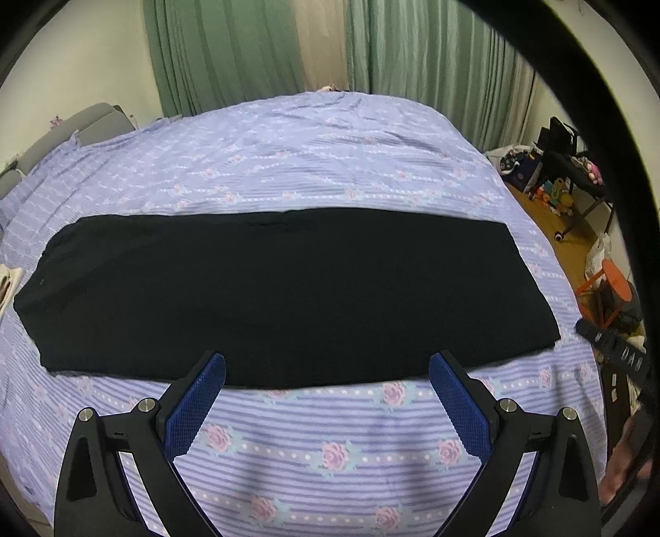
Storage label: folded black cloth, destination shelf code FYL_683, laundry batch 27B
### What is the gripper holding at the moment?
Nothing

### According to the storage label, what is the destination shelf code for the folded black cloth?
The destination shelf code is FYL_683.

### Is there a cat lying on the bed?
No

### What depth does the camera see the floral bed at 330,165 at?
It's about 15.4 inches away.

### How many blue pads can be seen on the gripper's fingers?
Two

